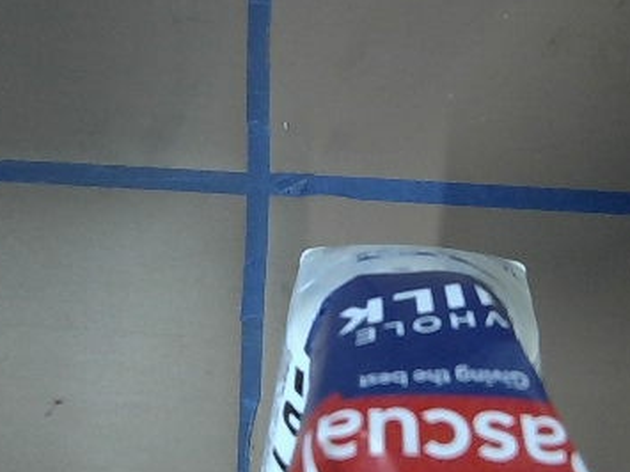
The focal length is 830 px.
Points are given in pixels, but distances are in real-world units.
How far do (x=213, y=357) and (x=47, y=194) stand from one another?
0.106 meters

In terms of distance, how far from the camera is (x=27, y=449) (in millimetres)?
402

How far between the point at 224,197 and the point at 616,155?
0.567 feet

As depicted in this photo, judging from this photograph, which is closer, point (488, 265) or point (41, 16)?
point (488, 265)

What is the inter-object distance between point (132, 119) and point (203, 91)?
35mm

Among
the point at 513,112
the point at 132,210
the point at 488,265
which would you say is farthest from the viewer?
the point at 132,210

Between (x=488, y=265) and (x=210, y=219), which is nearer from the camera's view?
(x=488, y=265)

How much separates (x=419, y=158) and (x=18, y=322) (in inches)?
7.96

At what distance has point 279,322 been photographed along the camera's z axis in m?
0.380

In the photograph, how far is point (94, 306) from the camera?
388 millimetres

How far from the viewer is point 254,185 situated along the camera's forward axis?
1.222ft

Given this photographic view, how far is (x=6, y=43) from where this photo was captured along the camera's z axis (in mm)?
375

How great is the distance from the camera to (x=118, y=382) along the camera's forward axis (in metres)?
0.392

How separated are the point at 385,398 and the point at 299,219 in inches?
9.11

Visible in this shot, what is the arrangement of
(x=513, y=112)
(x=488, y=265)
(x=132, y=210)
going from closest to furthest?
(x=488, y=265) → (x=513, y=112) → (x=132, y=210)

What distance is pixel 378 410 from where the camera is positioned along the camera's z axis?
142 mm

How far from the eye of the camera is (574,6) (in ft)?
1.142

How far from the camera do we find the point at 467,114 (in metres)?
0.359

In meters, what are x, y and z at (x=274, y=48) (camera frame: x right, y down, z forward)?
(-0.017, -0.080, 0.363)

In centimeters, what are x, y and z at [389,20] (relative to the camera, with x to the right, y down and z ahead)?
(3.2, -9.1, 35.6)

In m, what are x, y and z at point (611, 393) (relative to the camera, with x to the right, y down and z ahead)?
(0.136, 0.072, 0.369)

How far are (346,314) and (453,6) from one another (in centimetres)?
21.9

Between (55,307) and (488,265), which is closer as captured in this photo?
(488,265)
